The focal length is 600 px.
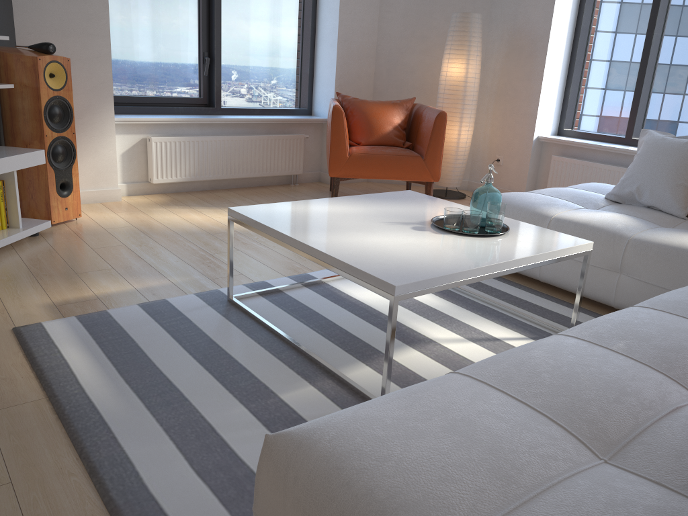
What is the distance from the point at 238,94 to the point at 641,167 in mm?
3421

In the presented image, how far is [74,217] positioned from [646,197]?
3411 millimetres

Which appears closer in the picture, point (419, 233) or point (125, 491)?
point (125, 491)

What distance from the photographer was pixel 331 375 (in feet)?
6.96

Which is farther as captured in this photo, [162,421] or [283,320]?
[283,320]

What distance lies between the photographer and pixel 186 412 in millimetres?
1842

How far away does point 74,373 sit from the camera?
79.5 inches

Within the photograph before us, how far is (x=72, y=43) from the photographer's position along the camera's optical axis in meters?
3.98

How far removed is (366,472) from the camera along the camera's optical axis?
978mm

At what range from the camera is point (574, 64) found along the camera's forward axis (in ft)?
16.7

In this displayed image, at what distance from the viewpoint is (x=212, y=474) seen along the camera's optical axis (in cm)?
158

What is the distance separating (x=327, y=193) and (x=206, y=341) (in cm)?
307

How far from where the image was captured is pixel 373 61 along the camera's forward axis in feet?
18.2

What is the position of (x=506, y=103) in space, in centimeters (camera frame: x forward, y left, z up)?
(529, -145, 137)

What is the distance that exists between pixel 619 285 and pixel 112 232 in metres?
2.87

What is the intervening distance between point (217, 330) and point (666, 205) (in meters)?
2.38

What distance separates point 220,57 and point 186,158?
0.94 metres

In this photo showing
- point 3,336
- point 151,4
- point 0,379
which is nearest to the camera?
point 0,379

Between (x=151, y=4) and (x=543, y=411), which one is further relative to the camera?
(x=151, y=4)

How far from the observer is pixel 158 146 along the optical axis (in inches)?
180

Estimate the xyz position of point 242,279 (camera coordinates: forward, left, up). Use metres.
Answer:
(3.03, 0.52, -0.11)

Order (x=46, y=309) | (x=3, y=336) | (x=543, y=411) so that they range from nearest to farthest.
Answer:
(x=543, y=411), (x=3, y=336), (x=46, y=309)

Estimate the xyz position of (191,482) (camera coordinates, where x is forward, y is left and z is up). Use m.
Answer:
(1.54, 0.39, -0.58)
